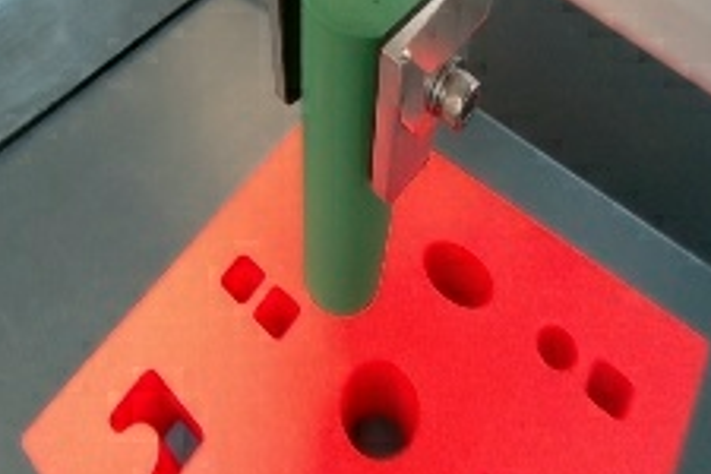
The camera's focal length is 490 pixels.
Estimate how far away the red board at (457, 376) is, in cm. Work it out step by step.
Physical size ≈ 29.1 cm
Opposite edges: (77, 376), (699, 376)
Size in pixels = 699 − 77 = 622 px
Depth = focal length × physical size / size in pixels = 490 × 29.1 / 622 = 22.9 cm
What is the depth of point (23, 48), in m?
0.391
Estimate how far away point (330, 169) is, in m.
0.147
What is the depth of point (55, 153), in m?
0.380
